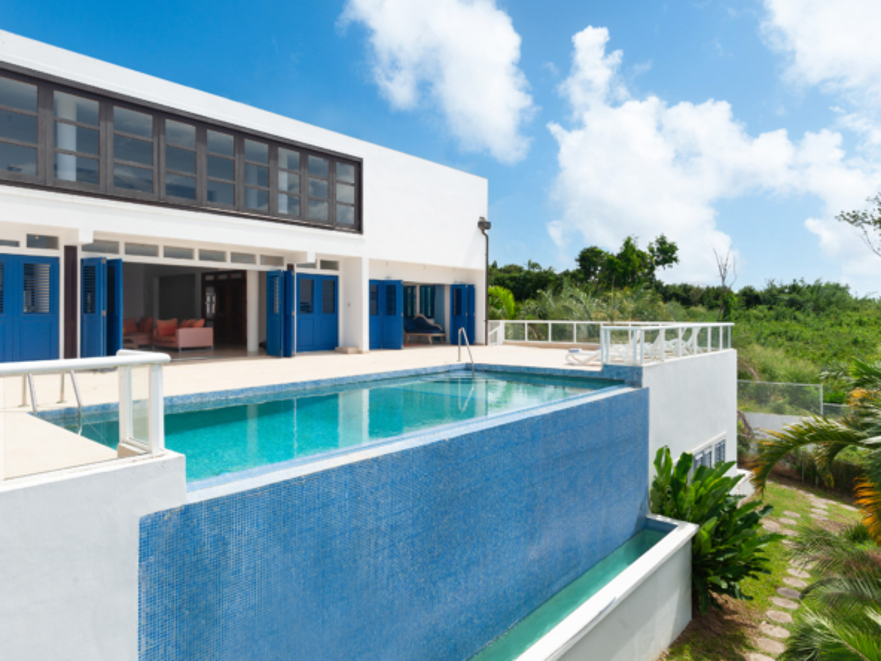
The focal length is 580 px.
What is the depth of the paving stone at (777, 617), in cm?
867.2
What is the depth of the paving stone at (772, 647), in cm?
778.5
